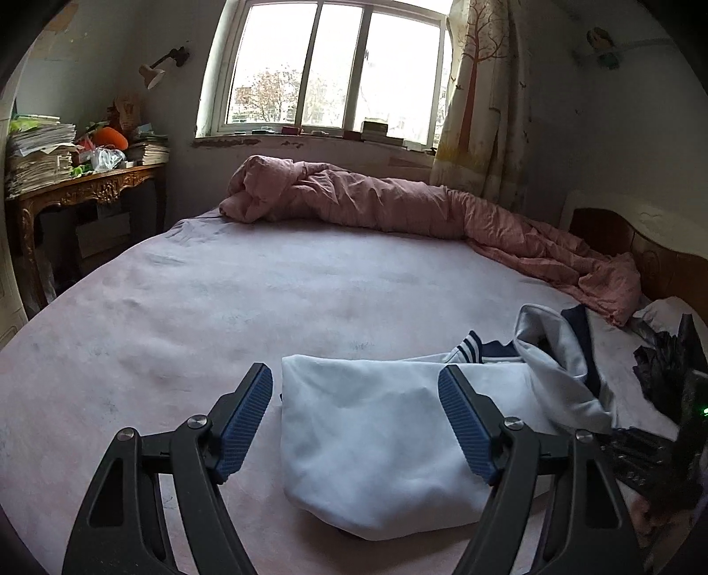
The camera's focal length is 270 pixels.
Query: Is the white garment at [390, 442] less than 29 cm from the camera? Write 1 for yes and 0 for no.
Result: 1
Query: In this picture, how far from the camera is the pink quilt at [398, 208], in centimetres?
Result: 97.9 cm
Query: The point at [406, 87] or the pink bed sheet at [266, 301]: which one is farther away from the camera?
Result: The point at [406, 87]
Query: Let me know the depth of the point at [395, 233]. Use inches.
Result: 39.4 in
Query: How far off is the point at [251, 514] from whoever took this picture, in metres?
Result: 0.155 m
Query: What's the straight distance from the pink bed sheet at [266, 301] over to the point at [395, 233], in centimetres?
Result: 67.4 cm
